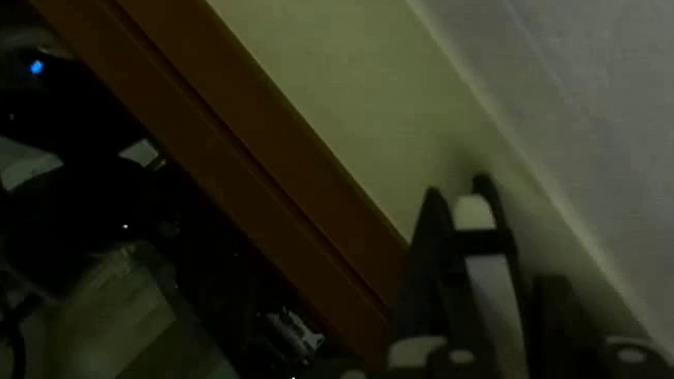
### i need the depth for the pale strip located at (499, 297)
0.152 m

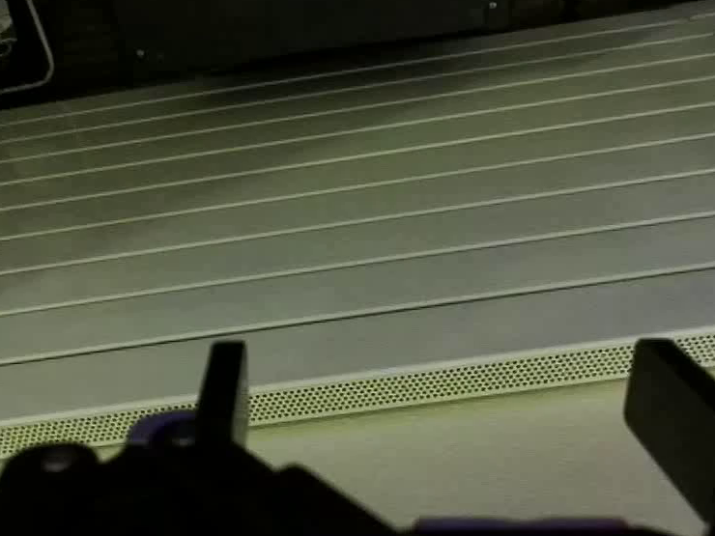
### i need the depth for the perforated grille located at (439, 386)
0.516 m

